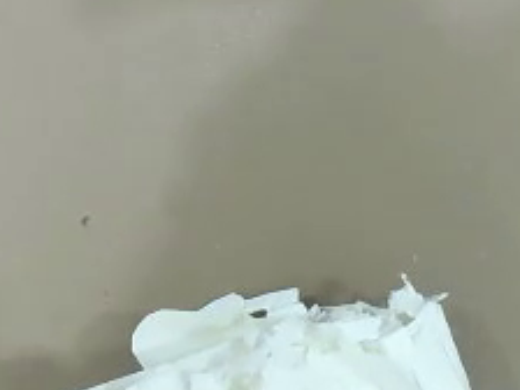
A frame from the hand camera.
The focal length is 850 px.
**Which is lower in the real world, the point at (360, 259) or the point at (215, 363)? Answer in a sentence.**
The one that's lower is the point at (360, 259).

